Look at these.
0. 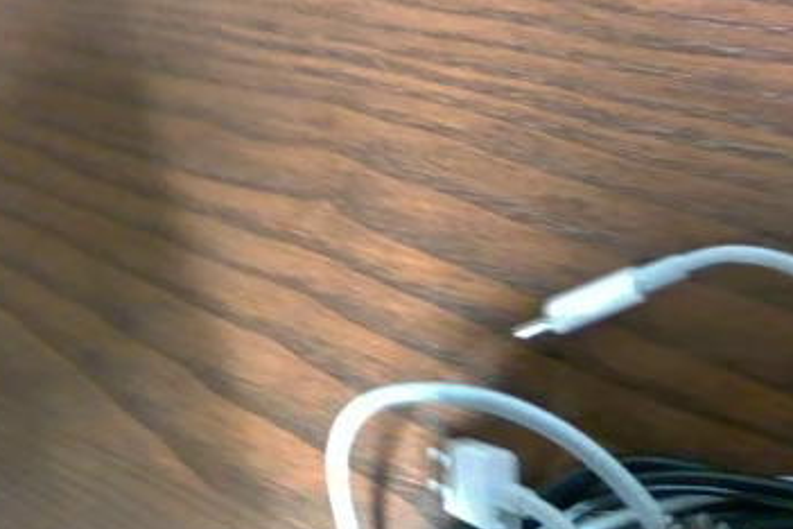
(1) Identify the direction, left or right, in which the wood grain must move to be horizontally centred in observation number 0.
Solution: right
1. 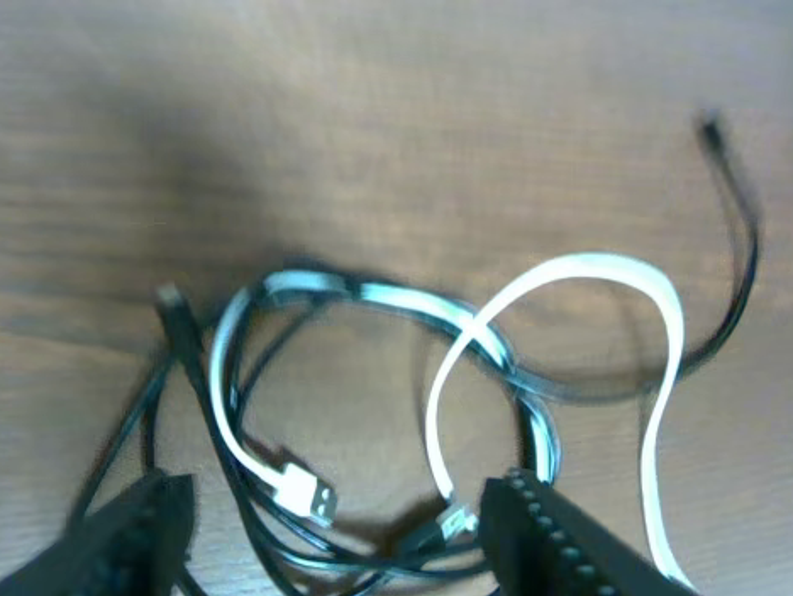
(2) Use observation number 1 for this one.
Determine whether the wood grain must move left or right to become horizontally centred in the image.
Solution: right
